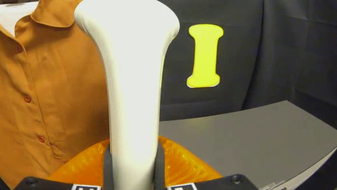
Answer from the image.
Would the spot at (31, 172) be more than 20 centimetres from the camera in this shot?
Yep.
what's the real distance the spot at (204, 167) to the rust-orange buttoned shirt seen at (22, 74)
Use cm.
29.8
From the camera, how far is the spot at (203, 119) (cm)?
48.4
